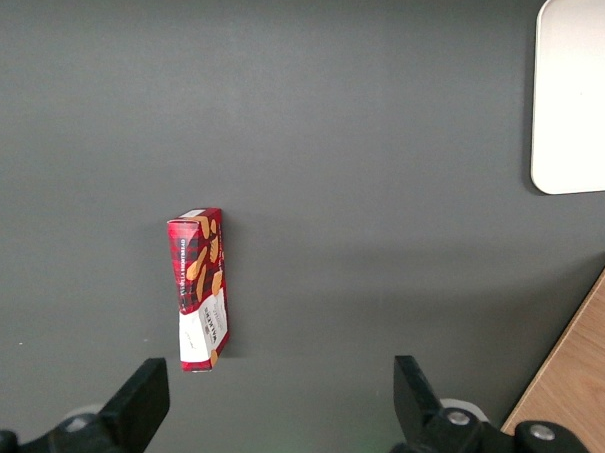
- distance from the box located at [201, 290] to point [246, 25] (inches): 14.4
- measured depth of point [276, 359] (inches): 24.9
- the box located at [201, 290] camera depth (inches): 20.7
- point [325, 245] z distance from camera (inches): 23.2
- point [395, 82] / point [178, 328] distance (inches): 19.7
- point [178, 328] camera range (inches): 24.7
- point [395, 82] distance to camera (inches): 21.2
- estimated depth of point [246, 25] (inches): 21.0
